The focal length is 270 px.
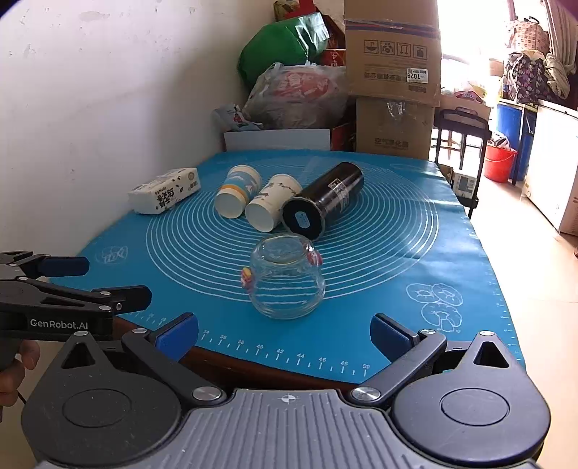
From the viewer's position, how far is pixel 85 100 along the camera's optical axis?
34.7 cm

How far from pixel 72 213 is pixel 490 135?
1.122 m

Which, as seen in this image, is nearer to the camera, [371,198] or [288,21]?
[371,198]

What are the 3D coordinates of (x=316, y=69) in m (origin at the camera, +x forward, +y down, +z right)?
(0.747, -0.616, 0.087)

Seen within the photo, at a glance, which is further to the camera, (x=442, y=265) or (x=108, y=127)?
(x=108, y=127)

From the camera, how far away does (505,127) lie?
5.407 feet

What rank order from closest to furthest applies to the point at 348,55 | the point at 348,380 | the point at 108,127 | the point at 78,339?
1. the point at 78,339
2. the point at 348,380
3. the point at 108,127
4. the point at 348,55

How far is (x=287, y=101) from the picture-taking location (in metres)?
0.771

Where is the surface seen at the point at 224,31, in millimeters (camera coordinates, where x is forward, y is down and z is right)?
(710, -804, -239)

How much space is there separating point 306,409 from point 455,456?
0.035 metres

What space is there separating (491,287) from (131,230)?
23.42 inches

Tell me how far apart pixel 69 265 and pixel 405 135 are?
0.851 m

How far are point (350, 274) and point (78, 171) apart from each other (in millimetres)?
516

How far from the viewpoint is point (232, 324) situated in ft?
0.872

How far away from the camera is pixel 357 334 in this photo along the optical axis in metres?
0.245

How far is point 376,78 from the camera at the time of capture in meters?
0.579

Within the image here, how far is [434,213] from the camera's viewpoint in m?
0.429

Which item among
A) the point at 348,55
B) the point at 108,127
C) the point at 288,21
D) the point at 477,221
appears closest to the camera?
the point at 108,127

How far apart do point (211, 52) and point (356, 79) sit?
49.4 centimetres

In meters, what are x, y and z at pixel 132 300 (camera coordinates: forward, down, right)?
(0.162, 0.033, -0.109)

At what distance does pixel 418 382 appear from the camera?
59mm

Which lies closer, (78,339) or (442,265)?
(78,339)

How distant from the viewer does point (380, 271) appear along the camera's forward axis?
31.6 centimetres
